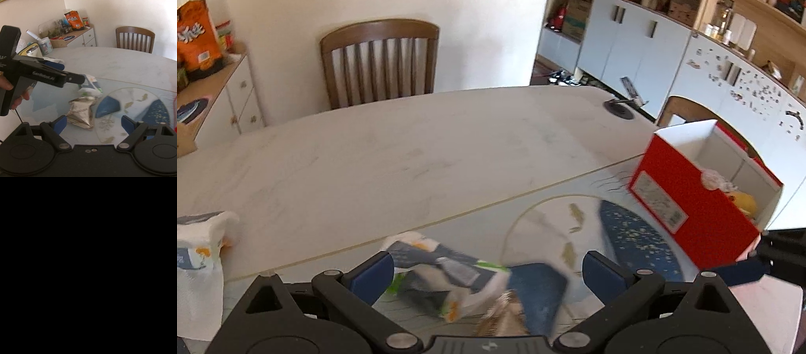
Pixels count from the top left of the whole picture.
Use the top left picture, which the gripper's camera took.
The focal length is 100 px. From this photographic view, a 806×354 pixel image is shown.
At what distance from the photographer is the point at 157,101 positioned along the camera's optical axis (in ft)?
0.963

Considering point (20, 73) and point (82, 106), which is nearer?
point (20, 73)

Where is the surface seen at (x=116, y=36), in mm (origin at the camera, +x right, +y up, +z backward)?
(315, 611, -1047)

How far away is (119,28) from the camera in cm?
95.8

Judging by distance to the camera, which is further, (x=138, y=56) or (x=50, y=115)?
(x=138, y=56)

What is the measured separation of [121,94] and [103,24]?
1074 mm

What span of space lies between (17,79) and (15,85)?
0.014 metres

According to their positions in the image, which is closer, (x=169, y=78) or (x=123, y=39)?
(x=169, y=78)

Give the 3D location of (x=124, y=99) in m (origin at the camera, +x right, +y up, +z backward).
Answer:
(0.124, -0.036, -0.330)

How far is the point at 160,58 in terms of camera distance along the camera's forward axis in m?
0.462

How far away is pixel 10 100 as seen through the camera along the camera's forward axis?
6.26 inches

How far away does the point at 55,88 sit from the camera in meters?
0.435

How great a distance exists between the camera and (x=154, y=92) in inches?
12.73

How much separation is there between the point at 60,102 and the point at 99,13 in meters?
1.137

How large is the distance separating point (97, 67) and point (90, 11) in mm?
971

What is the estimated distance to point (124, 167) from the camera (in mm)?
35

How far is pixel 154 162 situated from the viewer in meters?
0.032

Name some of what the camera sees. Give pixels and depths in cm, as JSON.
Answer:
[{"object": "packet", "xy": [91, 87], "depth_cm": 32.0}, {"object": "patterned mat", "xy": [132, 103], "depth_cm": 31.2}, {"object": "sideboard", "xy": [76, 37], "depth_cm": 85.6}, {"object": "silver foil pouch", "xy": [83, 113], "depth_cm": 28.1}]
